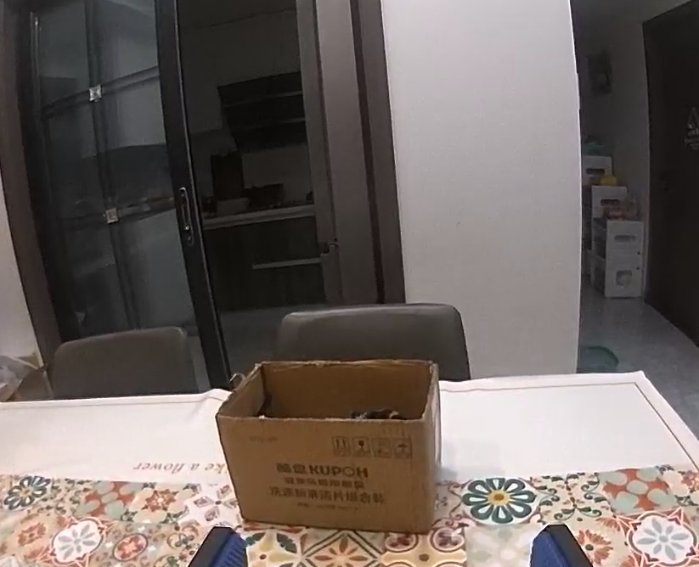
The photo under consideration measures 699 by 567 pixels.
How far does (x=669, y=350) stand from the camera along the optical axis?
261.7 cm

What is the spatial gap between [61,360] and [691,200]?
3284 mm

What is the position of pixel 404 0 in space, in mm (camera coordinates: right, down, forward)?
(153, -919, 1497)

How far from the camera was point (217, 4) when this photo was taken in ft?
10.868

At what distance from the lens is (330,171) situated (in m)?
1.910

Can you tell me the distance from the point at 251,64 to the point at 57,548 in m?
3.711

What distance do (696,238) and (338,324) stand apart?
269.8 cm

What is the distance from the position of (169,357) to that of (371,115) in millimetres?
992

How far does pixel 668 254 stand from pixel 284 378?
10.830 feet

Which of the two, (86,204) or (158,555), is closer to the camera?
(158,555)

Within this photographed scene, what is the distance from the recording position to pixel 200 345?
201.4 centimetres

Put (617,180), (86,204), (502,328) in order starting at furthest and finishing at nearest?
1. (617,180)
2. (86,204)
3. (502,328)

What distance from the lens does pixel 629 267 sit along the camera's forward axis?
3.485 metres

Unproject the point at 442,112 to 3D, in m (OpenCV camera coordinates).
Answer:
(0.277, -0.547, 1.573)

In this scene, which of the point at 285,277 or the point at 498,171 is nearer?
the point at 498,171

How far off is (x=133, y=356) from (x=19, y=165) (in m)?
1.407

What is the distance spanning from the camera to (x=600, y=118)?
3839 mm

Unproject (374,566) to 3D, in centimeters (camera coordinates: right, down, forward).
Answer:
(2.4, 29.4, 49.0)

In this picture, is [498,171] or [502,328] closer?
[498,171]

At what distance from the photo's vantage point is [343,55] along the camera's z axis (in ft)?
5.714

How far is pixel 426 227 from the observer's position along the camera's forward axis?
1.677 m

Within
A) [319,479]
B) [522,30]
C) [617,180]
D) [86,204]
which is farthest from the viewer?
[617,180]

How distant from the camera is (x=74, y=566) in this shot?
518 millimetres
